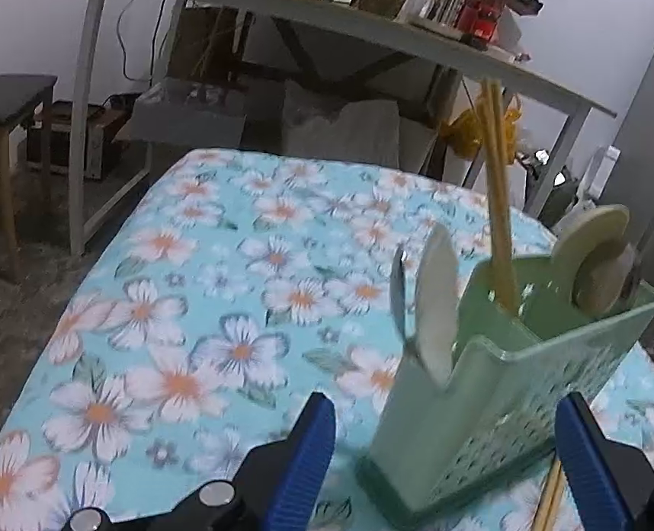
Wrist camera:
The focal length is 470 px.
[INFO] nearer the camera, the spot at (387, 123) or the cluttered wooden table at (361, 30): The cluttered wooden table at (361, 30).
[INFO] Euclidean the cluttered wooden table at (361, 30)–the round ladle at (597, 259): 75.2 cm.
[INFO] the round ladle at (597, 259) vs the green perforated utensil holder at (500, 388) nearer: The green perforated utensil holder.
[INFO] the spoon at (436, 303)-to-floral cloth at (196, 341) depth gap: 14.7 cm.
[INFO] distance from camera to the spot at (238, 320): 36.3 cm.
